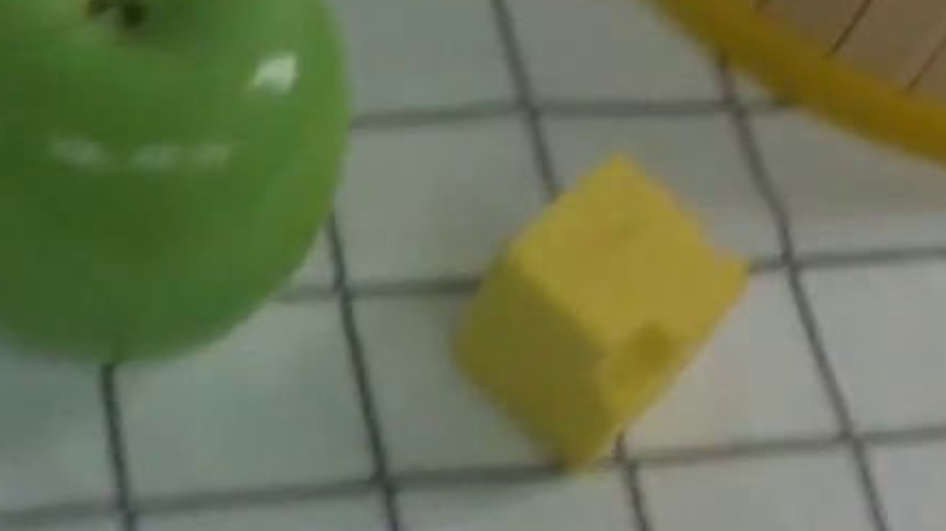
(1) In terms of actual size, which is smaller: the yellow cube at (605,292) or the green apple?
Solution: yellow cube
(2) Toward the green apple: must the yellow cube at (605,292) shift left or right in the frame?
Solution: left
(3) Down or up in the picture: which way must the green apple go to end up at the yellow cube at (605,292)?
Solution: down
